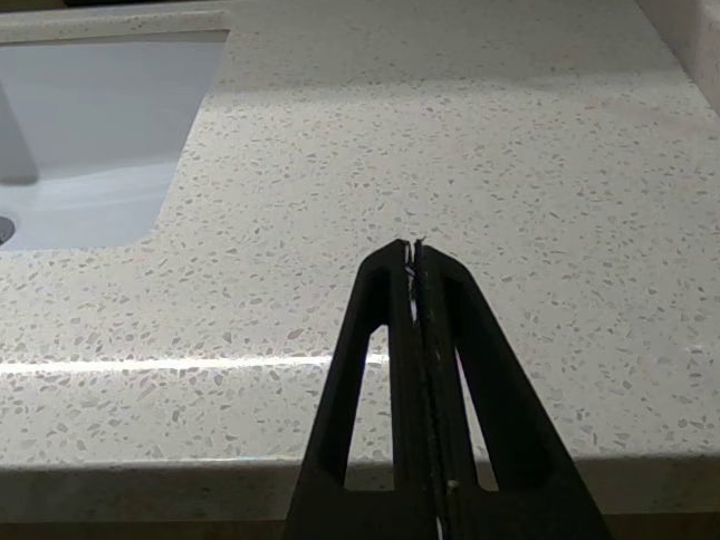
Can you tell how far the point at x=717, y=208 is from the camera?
31.8 centimetres.
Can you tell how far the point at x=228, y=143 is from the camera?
40.9 centimetres.
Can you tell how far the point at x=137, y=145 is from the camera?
61.0 centimetres.
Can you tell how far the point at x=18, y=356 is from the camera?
28.7 centimetres.
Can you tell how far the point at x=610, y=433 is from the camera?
23.5 centimetres.
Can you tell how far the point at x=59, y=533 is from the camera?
28.6 centimetres.
